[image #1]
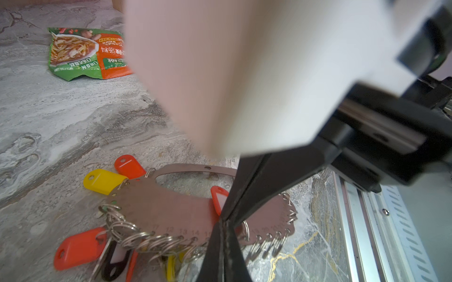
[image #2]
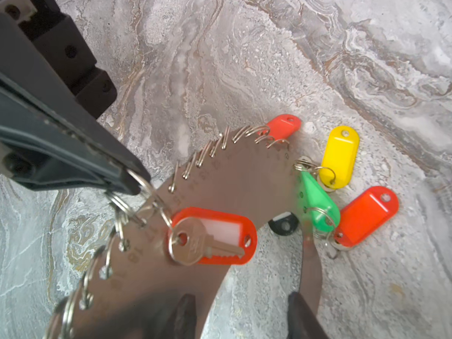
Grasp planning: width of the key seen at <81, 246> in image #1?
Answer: 22 mm
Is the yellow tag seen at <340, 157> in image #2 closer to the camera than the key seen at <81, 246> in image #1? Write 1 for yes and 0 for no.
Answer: 0
